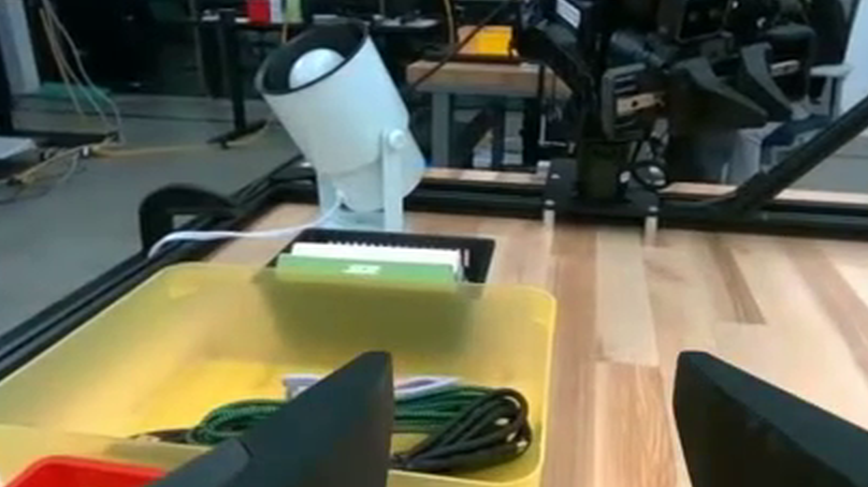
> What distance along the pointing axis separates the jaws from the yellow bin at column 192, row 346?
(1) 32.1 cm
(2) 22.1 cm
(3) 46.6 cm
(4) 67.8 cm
(1)
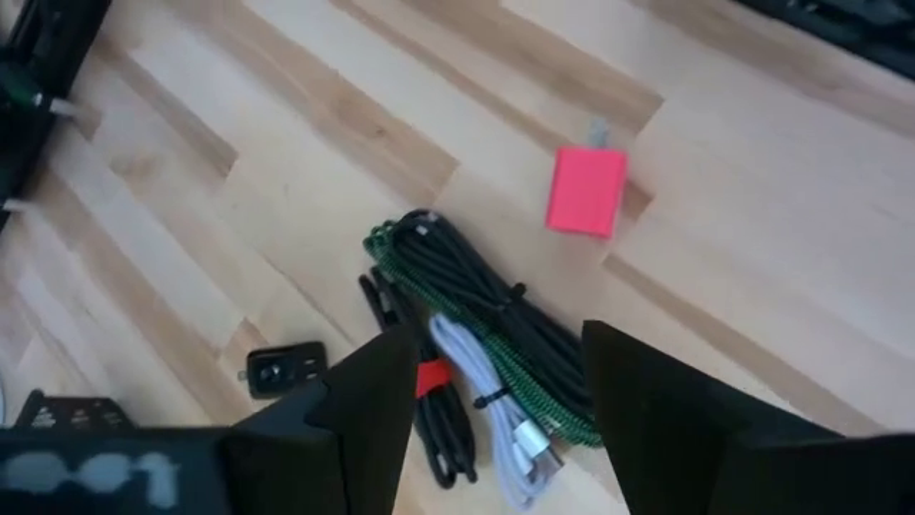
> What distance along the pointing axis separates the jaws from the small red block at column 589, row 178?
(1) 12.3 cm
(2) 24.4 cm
(1)
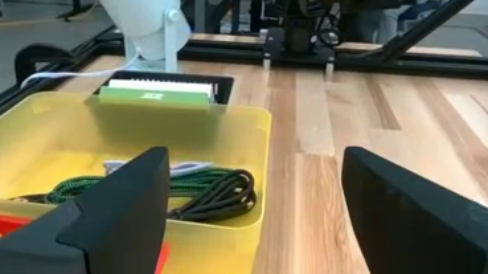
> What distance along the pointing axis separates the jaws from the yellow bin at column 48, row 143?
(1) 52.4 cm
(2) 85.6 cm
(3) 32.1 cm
(3)
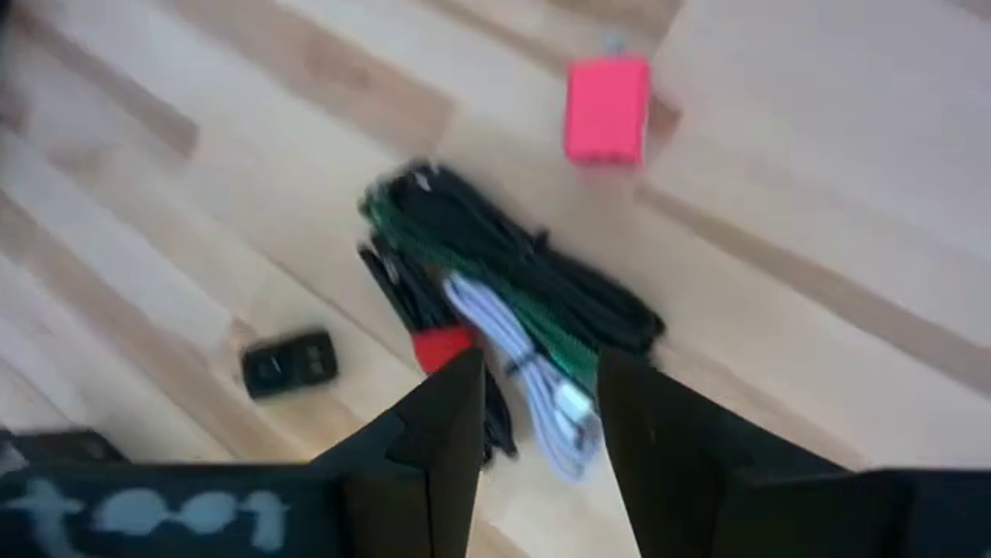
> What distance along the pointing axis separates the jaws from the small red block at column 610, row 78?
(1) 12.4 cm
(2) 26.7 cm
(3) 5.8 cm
(1)
